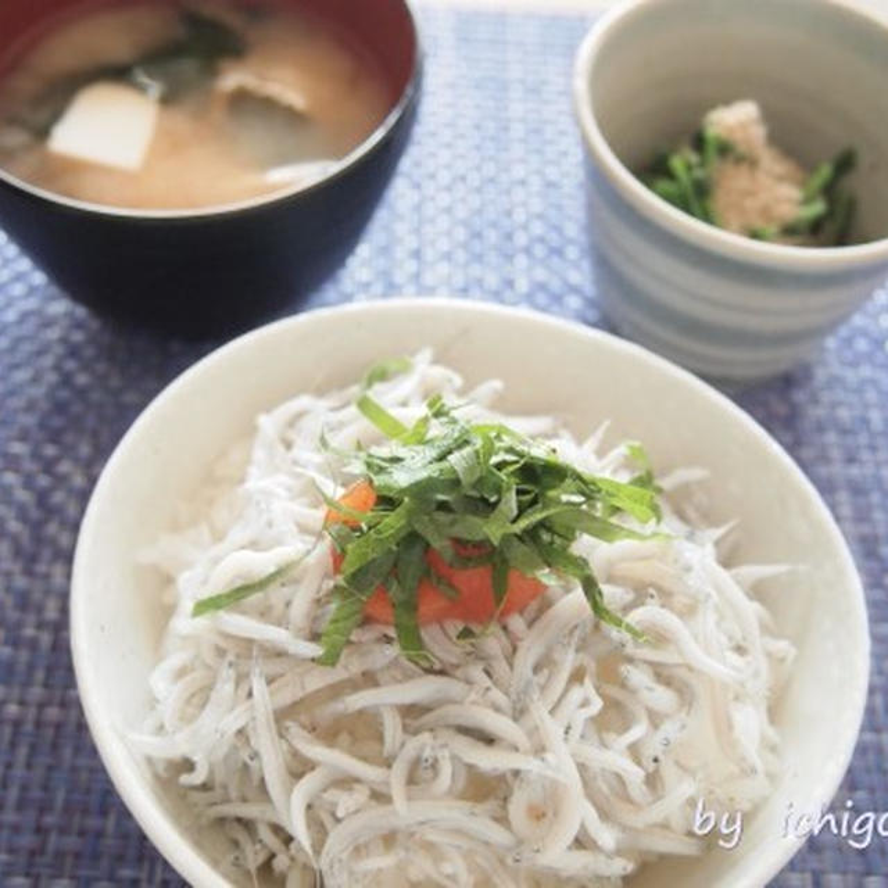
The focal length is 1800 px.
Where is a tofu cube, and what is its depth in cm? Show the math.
Pixel: (106, 126)
Edges: (49, 138), (156, 118)
Size in pixels = sqrt((156 - 49)**2 + (138 - 118)**2) = 109 px
True size ~ 2.4 cm
Distance = focal length * true size / size in pixels = 1800 * 2.4 / 109 = 39.6 cm
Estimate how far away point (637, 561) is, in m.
0.331
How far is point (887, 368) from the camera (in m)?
0.418
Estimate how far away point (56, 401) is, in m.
0.396
